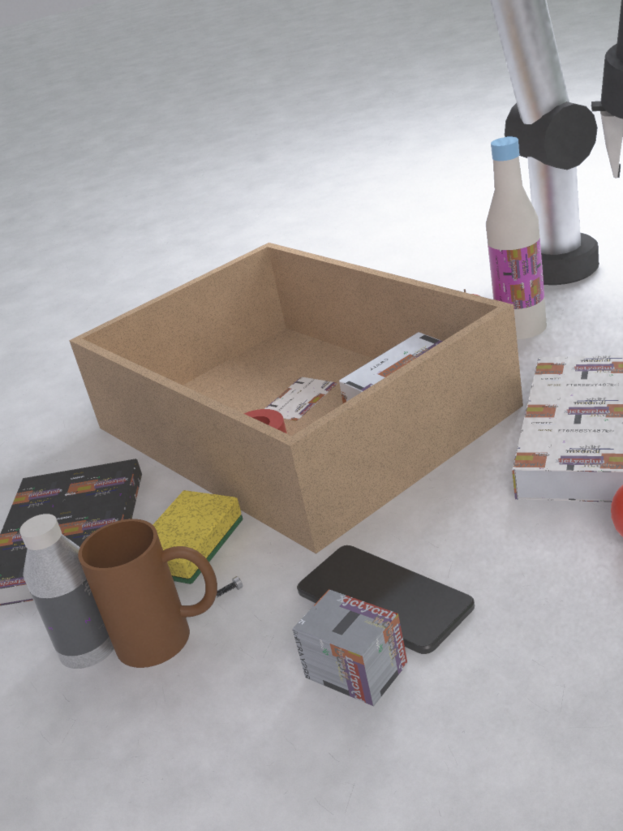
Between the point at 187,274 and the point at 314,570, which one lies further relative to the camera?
the point at 187,274

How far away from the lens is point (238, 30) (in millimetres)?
3456

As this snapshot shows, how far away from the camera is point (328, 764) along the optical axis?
0.713m

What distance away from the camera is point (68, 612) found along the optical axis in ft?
2.681

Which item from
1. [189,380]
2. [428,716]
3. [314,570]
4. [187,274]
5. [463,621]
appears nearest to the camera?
[428,716]

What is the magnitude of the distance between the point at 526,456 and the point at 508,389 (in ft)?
0.429

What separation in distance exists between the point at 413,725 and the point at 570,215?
0.769 m

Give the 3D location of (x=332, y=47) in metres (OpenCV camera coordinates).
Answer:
(0.062, -1.065, 2.896)

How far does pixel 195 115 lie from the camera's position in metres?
2.494

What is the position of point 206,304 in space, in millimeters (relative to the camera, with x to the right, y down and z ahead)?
(-130, -137, 1241)

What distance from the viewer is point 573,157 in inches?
48.12

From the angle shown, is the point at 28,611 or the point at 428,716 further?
the point at 28,611

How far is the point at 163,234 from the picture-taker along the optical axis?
1.766 meters

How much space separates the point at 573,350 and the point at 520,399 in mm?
130

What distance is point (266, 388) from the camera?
3.949 feet

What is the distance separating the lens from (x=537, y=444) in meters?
0.942

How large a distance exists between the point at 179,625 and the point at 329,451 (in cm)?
19.9
